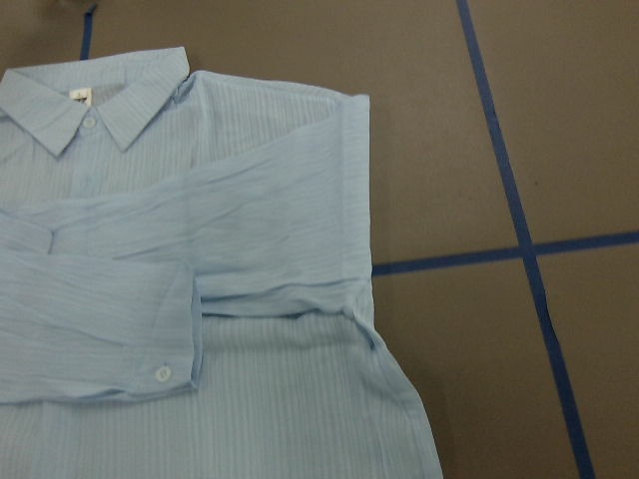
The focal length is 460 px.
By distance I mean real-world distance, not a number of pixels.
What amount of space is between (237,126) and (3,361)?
0.926ft

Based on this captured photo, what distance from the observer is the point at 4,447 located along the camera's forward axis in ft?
1.159

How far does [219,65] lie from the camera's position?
0.469 m

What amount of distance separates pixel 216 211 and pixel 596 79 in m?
0.354

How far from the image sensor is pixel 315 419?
33.4 cm

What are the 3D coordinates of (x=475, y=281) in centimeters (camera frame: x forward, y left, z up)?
(35.6, -11.9, -3.4)

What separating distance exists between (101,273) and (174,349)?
9.9cm

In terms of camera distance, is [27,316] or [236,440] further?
[27,316]

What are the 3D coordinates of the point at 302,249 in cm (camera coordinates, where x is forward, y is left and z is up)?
(37.8, 1.5, -1.0)

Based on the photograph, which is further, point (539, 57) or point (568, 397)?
point (539, 57)

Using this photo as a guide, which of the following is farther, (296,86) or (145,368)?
(296,86)

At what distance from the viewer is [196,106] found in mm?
450

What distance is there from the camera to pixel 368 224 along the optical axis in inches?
14.74

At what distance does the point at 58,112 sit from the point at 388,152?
33.9cm

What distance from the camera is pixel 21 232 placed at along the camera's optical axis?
0.426 m

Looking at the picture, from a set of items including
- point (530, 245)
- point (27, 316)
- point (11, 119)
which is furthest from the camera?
point (11, 119)

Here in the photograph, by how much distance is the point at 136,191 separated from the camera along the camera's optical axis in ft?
1.394

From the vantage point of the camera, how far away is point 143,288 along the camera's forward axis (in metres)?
0.386

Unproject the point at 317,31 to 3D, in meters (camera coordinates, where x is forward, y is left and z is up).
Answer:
(0.468, 0.004, 0.210)

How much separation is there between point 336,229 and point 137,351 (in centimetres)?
18.7

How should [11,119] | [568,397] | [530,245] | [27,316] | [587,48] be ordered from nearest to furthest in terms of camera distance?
[568,397], [530,245], [27,316], [587,48], [11,119]

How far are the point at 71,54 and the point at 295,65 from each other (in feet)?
0.830

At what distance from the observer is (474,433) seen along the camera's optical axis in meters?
0.318
